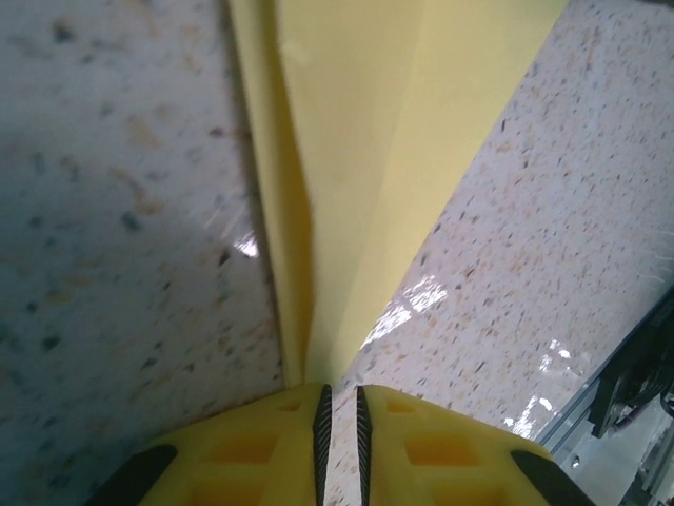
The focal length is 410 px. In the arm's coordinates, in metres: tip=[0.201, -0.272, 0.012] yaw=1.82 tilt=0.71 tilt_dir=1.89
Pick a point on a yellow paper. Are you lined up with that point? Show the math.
Yellow paper: pixel (398, 84)
Spot straight below the gripper: (329, 392)
Offset right in the image ≈ 0.022 m
Offset up in the image ≈ 0.066 m
Image right, in the arm's axes = (cos(yaw), sin(yaw)) = (cos(1.82), sin(1.82)) = (-0.247, 0.969)
Image up, in the arm's axes = (-sin(yaw), cos(yaw)) = (-0.969, -0.247)
Move = offset right × image right + offset up × image up = 0.022 × (-0.247, 0.969) + 0.066 × (-0.969, -0.247) = (-0.069, 0.005) m
New position = tip + move = (0.201, -0.272) + (-0.069, 0.005) = (0.132, -0.267) m
Distance to move = √((-0.069)² + 0.005²) = 0.069 m
Lined up (within 0.02 m)? 0.069 ≥ 0.02, so no
